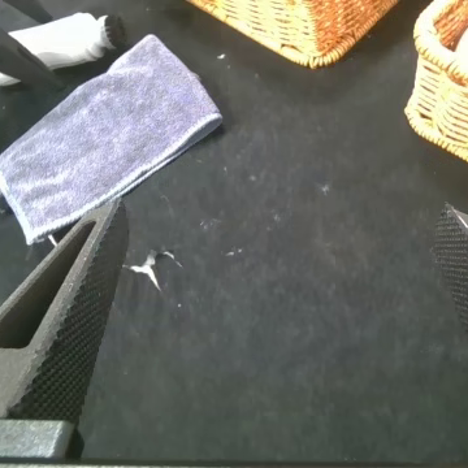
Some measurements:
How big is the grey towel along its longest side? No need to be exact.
About 17 cm
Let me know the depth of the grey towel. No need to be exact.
About 32 cm
